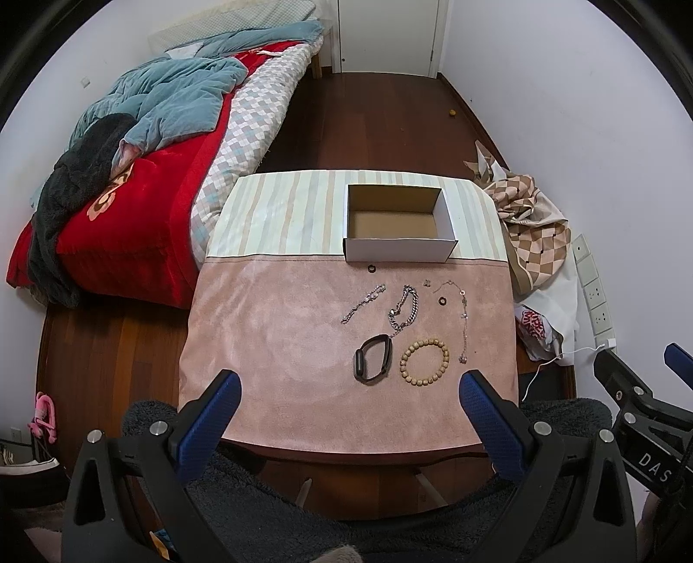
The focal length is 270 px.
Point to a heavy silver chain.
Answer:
[404, 310]

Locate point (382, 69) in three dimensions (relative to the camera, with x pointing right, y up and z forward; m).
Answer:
(0.295, 1.979, 1.707)

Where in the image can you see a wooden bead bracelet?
[425, 362]

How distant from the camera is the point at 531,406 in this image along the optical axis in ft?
1.341

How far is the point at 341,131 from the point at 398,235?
1.179 meters

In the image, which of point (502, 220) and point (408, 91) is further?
point (408, 91)

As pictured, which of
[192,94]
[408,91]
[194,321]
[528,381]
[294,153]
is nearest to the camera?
[194,321]

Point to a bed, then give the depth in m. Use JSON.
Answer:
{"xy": [130, 195], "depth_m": 0.476}

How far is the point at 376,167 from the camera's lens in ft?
3.832

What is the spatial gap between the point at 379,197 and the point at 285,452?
1.498 ft

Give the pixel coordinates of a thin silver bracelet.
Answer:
(365, 301)

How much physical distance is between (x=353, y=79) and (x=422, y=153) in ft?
3.837

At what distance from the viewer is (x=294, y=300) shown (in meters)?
0.425

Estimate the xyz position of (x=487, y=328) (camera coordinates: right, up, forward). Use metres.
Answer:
(0.232, -0.058, 0.400)

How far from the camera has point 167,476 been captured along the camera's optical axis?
44mm

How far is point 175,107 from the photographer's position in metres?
0.530

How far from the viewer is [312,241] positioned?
47.0 centimetres

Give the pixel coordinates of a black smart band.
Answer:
[374,358]

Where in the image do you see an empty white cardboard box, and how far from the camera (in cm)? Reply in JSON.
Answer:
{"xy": [401, 251], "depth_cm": 42.1}

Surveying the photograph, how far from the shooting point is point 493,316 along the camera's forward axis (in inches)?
16.06

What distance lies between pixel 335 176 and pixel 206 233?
30.1 centimetres

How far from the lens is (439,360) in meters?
0.382

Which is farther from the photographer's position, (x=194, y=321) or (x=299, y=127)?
(x=299, y=127)
